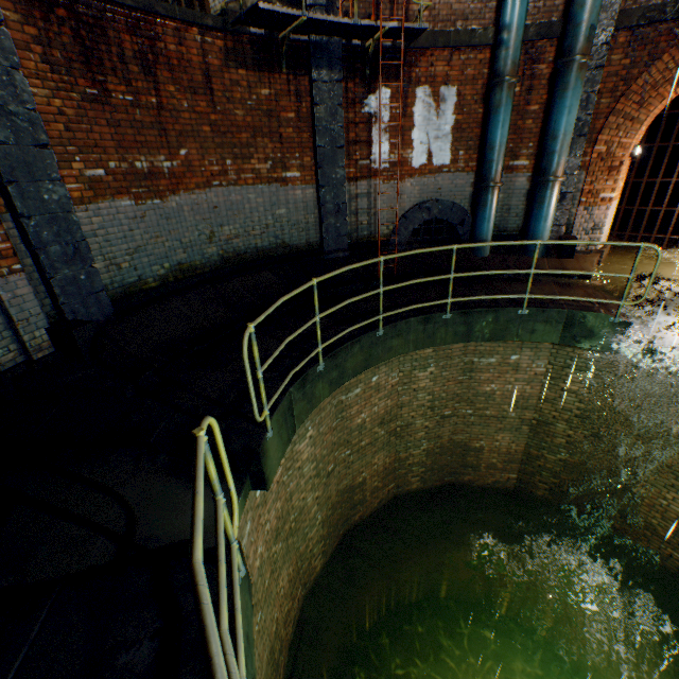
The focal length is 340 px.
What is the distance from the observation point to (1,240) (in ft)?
13.2

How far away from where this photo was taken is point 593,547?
8.04 meters

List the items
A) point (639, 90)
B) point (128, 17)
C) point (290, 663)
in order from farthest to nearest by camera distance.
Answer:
1. point (639, 90)
2. point (290, 663)
3. point (128, 17)

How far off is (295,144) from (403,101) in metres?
2.72

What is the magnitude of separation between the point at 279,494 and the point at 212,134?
252 inches

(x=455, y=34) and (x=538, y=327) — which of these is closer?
(x=538, y=327)

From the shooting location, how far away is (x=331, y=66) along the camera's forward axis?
686cm

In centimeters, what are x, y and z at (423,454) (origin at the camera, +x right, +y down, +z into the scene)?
(205, 279, 824)

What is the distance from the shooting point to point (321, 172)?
7.59 m

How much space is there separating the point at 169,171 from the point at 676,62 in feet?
31.8

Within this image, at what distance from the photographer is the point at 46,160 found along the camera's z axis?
4297 millimetres

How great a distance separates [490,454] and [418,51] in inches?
367

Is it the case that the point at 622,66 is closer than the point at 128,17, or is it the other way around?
the point at 128,17

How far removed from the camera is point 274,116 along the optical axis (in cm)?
687

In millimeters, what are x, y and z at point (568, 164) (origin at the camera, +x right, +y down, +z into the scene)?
(5235, -3996, 7773)

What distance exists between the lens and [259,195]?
7230 millimetres

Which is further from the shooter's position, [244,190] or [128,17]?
[244,190]

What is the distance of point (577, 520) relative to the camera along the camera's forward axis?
811 centimetres

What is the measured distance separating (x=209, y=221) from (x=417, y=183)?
16.8 feet

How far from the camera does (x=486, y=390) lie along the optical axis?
754cm

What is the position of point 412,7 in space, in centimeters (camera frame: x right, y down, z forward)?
(150, -682, 699)

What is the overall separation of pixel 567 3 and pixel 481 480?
1058 cm

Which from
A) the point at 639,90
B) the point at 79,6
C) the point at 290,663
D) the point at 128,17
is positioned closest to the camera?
the point at 79,6
